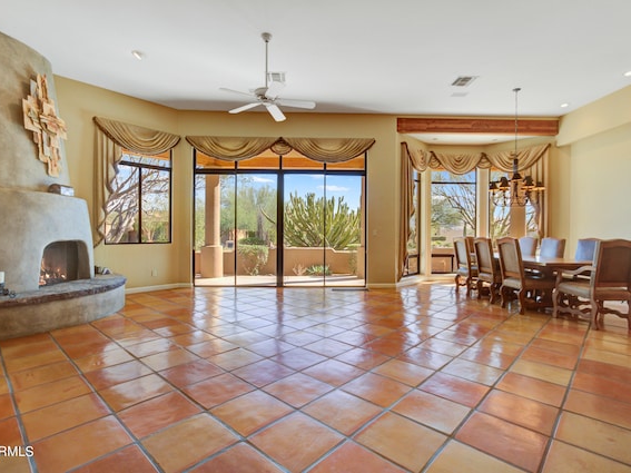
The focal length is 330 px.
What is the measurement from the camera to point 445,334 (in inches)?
144

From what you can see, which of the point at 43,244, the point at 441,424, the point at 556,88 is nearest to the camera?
the point at 441,424

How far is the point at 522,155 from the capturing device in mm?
7143

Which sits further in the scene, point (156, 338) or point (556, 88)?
point (556, 88)

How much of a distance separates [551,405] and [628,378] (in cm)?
99

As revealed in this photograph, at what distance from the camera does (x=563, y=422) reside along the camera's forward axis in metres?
2.00

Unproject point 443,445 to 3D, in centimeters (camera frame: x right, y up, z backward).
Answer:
(68, -112, -176)

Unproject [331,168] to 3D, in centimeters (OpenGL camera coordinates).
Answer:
(31, 139, -671)

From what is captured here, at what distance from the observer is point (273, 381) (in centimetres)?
248

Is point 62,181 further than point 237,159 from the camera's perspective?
No

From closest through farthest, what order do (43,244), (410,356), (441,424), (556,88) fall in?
(441,424), (410,356), (43,244), (556,88)

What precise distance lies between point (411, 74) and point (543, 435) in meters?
4.64

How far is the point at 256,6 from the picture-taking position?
10.9 ft

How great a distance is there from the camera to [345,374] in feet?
8.56

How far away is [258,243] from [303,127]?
246 cm

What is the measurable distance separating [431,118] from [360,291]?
3.80m

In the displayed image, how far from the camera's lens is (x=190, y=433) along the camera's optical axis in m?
1.83

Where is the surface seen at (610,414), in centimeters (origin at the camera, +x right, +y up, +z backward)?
(186, -112, -210)

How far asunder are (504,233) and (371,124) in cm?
420

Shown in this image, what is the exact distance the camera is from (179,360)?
2.85 m

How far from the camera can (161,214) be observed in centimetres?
610

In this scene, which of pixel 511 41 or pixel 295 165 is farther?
pixel 295 165

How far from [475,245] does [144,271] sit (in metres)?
5.76
